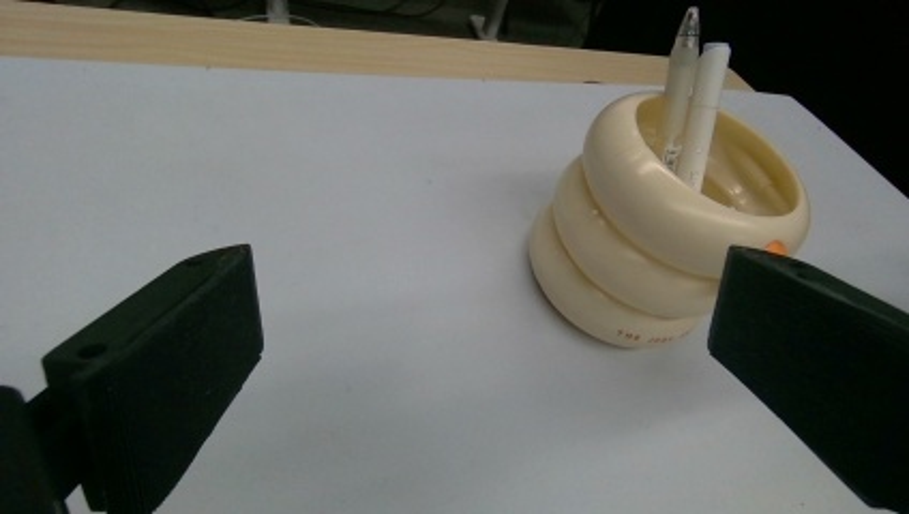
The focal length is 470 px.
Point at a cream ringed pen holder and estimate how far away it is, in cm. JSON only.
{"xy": [633, 234], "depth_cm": 19.2}
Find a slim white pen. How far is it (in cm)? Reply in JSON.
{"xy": [714, 58], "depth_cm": 19.9}
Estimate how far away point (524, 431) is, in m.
0.205
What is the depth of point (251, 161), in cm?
25.9
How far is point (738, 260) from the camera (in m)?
0.087
